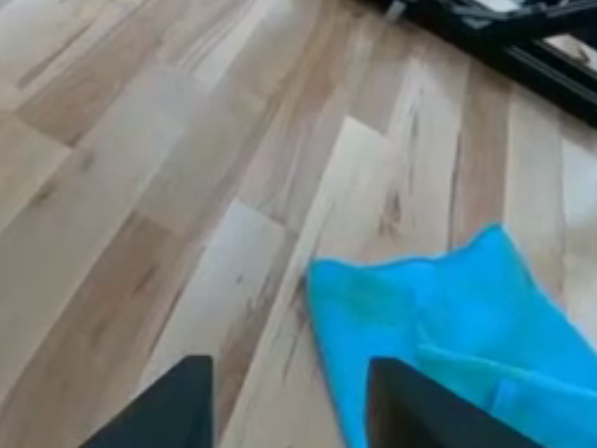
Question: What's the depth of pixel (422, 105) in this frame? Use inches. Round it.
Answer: Pixel (422, 105) sits about 25 in away.

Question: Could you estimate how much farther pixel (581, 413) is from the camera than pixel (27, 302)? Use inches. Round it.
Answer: Just about 3 in.

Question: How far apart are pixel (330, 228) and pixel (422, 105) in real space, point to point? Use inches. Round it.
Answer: Best guess: 8 in.

